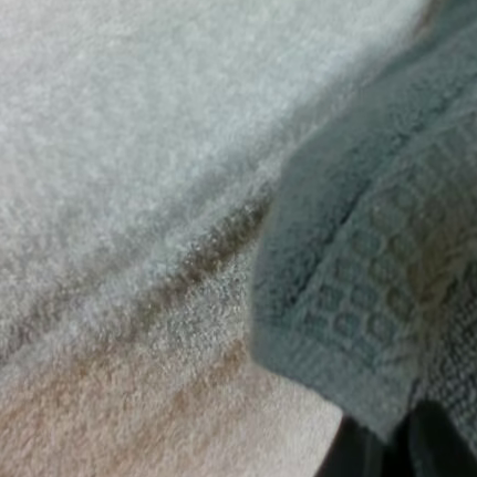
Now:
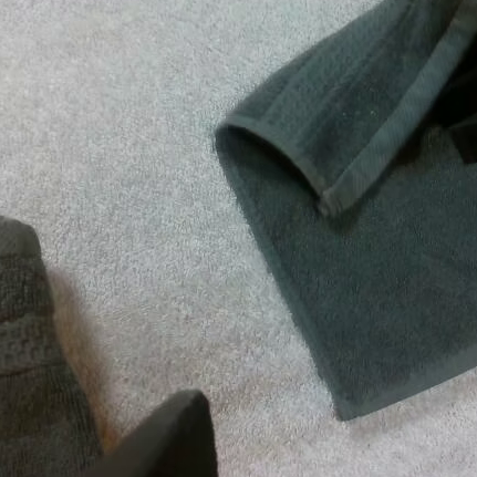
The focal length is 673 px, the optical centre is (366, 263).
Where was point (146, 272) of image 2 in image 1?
out of view
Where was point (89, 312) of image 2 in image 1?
out of view
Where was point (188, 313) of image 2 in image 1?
out of view
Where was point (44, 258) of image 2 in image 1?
out of view
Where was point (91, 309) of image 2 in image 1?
out of view
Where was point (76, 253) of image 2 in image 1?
out of view
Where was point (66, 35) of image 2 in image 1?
out of view
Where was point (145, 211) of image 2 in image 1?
out of view
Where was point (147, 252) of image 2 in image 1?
out of view
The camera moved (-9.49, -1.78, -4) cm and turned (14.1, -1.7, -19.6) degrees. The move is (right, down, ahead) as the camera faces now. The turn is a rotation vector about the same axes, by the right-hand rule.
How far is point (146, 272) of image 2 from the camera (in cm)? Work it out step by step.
Match in image 1: out of view, so can't triangulate
Depth by eye ≈ 36.1 cm
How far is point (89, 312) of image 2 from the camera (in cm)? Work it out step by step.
Match in image 1: out of view, so can't triangulate
Depth by eye ≈ 35.3 cm
